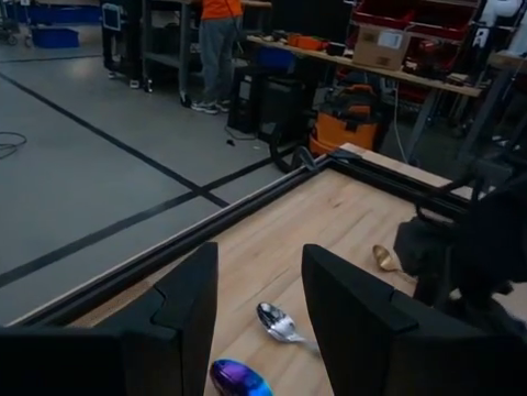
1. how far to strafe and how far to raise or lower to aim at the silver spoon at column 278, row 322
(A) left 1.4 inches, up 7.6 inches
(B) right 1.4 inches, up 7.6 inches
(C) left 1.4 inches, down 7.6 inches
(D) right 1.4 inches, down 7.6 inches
(D) right 1.4 inches, down 7.6 inches
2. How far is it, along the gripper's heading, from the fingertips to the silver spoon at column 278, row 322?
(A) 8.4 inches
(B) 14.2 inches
(A) 8.4 inches
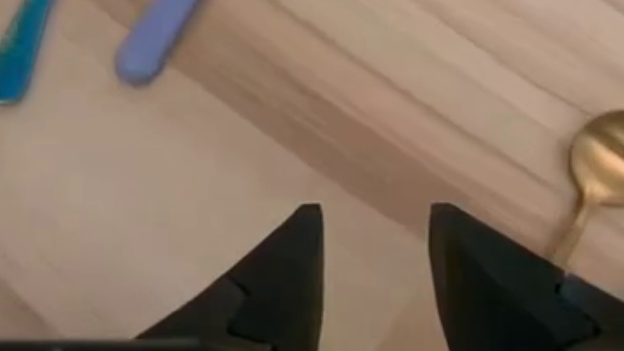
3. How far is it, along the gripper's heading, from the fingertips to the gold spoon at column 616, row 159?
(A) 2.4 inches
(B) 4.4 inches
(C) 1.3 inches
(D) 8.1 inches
(B) 4.4 inches
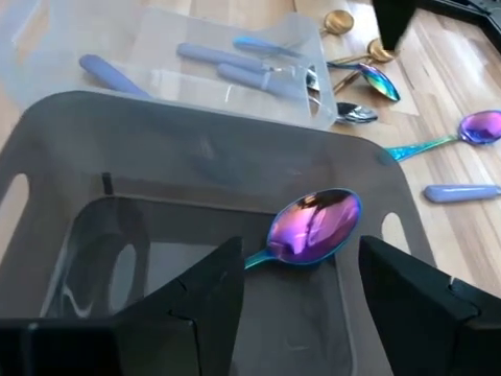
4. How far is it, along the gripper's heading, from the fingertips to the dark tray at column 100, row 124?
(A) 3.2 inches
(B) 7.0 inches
(A) 3.2 inches
